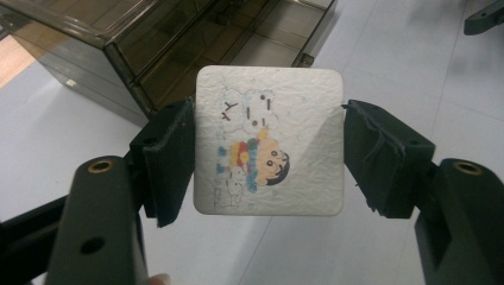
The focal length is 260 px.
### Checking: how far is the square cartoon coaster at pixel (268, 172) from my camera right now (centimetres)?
I'd say 10.4 centimetres.

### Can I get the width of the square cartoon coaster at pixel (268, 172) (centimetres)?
Approximately 6.0 centimetres.

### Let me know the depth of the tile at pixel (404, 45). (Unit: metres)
About 0.276 metres from the camera.

